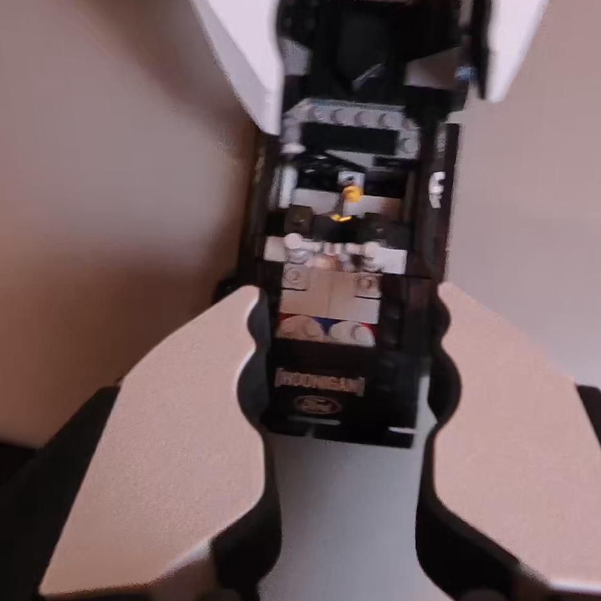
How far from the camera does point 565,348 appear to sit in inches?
7.03

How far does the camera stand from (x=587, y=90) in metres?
0.193

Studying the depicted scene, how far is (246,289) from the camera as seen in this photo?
4.87 inches

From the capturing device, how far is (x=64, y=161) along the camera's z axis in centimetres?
21.9

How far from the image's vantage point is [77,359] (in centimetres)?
20.4

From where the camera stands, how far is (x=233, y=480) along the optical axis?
0.246 feet

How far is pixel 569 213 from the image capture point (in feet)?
0.611

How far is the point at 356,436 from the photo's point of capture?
0.157 metres

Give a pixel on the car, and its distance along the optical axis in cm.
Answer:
(354, 227), 17.2 cm
